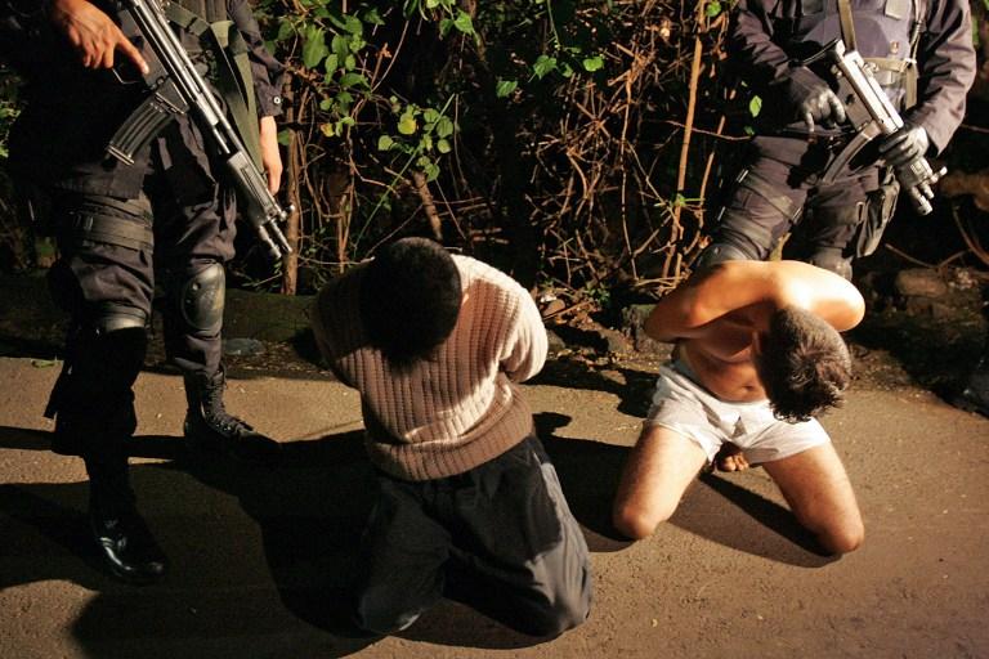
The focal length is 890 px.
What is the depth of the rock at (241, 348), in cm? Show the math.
Edges: (223, 347), (265, 347)
Physical span: about 19.7 cm
Span in pixels = 265 - 223 = 42 px
Depth = focal length * physical span / span in pixels = 890 * 19.7 / 42 = 417.5 cm
